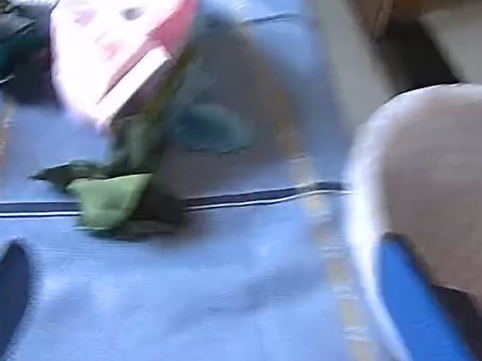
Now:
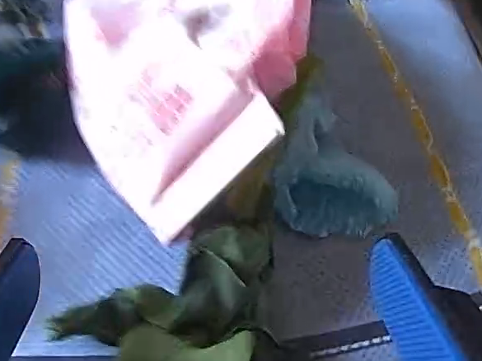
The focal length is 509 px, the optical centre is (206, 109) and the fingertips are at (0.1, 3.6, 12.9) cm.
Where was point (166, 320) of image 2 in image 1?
[99, 174]
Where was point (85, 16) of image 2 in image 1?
[65, 13]
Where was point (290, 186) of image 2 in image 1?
[177, 116]
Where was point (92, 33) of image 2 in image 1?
[71, 19]
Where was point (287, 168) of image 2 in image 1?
[177, 104]
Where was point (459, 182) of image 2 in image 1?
[301, 130]
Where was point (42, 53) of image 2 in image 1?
[38, 35]
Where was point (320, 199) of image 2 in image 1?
[197, 127]
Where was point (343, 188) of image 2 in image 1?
[214, 123]
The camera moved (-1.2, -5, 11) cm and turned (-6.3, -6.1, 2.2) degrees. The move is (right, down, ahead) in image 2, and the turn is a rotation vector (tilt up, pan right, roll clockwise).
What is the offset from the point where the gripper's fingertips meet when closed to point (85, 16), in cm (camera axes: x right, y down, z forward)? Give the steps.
Same point in image 1: (65, 13)
Lens distortion: too large to triangulate
Estimated depth ~ 15.3 cm
Right of the camera ~ -3.8 cm
Down from the camera ~ -2.9 cm
From the fingertips = (right, down, depth) - fingertips = (-3.8, -2.9, 15.3) - (0.1, 3.6, 12.9) = (-3.9, -6.5, 2.4) cm
If I closed now, would that point be between the fingertips? no
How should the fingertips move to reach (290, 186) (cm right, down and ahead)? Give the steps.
Same point in image 1: (177, 116)
Lens distortion: small
With the camera's turn undone = (177, 116) rotated by (6.3, 6.1, -2.2) degrees = (230, 60)
Parallax in y = 60 - 186 = -126 px
Pixels from centre = 60 - 109 = -49 px
Depth = (focal length * move down - pixels from centre * move ahead) / parallax = (509 * (-5) - (-49) * 11) / (-126) = (-2545 - (-539)) / (-126) = -2006 / (-126) = 15.9 cm
Right of the camera = (x - centre x) * depth / focal length = (290 - 206) * 15.9 / 509 = 2.6 cm
Down from the camera = (y - centre y) * depth / focal length = (186 - 109) * 15.9 / 509 = 2.4 cm
From the fingertips = (right, down, depth) - fingertips = (2.6, 2.4, 15.9) - (0.1, 3.6, 12.9) = (2.5, -1.2, 3.0) cm
If I closed now, would that point be between the fingertips? no
